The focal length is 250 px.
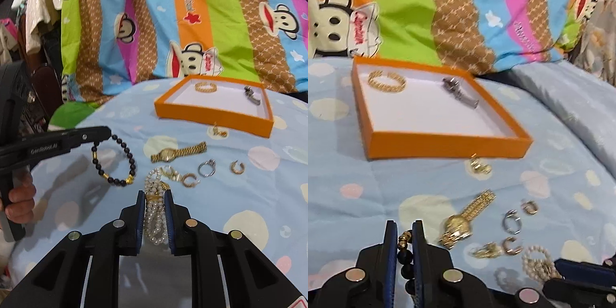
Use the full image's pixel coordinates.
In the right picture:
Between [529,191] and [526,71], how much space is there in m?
0.416

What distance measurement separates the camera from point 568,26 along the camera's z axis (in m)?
0.955

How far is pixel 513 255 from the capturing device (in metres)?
0.202

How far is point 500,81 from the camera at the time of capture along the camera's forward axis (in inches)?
24.74

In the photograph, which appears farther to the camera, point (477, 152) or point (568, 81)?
point (568, 81)

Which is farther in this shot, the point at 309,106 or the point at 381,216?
the point at 309,106

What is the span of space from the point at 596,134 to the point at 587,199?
0.199 m

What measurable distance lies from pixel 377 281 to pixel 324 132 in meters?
0.203

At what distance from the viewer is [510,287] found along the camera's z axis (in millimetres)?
176

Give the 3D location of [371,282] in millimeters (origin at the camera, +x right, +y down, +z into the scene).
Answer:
(-29, 44, 71)

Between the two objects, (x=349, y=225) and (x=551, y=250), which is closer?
(x=349, y=225)

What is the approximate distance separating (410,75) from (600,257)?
0.387 metres

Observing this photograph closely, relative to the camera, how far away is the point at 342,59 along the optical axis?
1.227 feet

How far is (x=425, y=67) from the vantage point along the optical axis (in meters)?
0.400

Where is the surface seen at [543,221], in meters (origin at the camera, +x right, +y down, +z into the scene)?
(0.091, 0.070, 0.251)

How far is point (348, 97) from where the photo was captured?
0.290m

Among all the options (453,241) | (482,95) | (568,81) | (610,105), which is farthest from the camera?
(610,105)

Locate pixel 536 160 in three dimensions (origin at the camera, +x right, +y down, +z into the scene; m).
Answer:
(0.107, 0.008, 0.341)

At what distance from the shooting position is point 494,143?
283 millimetres

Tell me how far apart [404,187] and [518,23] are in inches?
28.26

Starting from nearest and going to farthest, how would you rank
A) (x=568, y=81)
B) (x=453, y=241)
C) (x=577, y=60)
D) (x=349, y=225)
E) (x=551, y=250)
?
(x=349, y=225) → (x=453, y=241) → (x=551, y=250) → (x=568, y=81) → (x=577, y=60)

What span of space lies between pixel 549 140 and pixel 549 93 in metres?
0.180

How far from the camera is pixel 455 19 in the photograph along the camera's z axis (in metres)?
0.549
